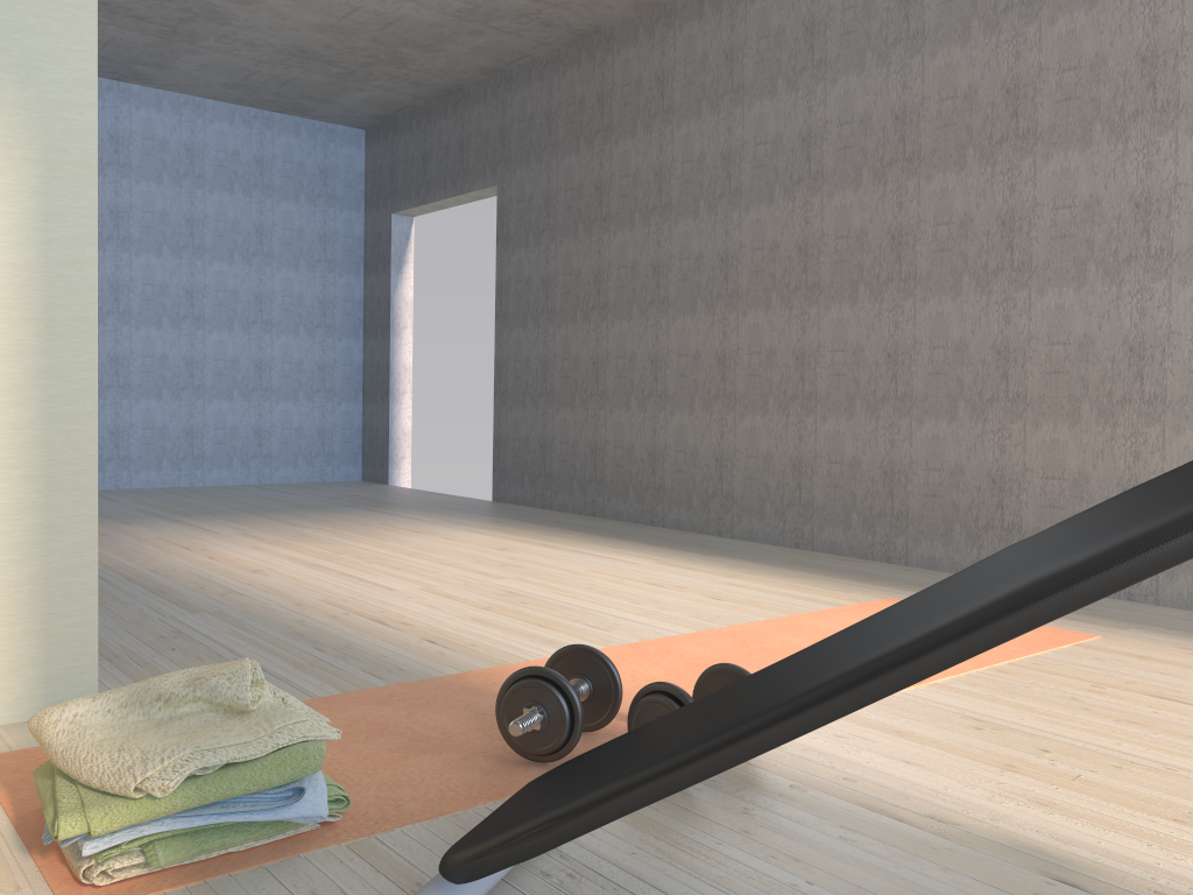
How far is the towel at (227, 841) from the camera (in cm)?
161.7
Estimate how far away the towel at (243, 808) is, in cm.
159.6
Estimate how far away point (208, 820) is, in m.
1.582
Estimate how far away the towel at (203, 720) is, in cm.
159.8
